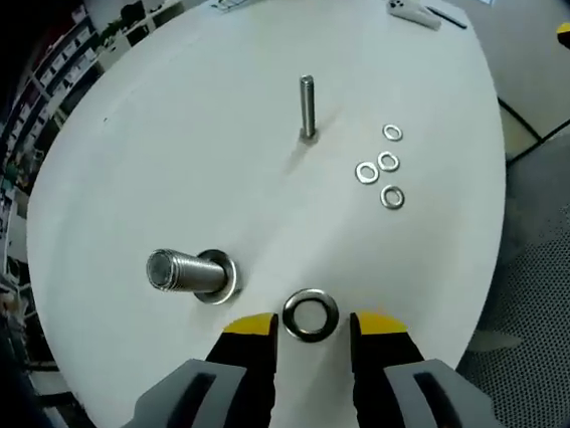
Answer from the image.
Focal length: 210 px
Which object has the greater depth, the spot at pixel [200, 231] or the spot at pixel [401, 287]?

the spot at pixel [200, 231]

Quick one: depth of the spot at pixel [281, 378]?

4.4 in

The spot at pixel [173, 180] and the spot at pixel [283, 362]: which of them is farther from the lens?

the spot at pixel [173, 180]

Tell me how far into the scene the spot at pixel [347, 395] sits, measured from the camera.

4.0 in

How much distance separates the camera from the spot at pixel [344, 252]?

5.3 in

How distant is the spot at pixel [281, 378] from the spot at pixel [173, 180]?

7.3 in

